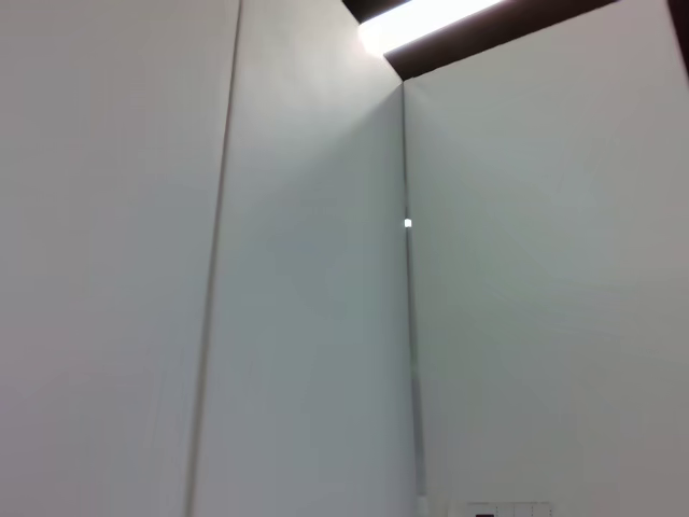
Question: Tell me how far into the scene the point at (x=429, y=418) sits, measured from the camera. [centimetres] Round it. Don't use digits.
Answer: eighty-two centimetres

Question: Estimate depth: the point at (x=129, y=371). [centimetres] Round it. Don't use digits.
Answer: forty-six centimetres

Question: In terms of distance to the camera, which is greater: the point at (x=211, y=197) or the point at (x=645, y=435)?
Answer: the point at (x=645, y=435)

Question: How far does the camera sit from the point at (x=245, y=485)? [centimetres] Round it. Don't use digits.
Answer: fifty-four centimetres

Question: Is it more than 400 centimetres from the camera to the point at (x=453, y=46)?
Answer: no

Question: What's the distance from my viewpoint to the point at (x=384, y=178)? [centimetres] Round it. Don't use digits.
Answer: eighty-nine centimetres

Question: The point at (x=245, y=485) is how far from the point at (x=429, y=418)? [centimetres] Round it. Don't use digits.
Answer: thirty-four centimetres

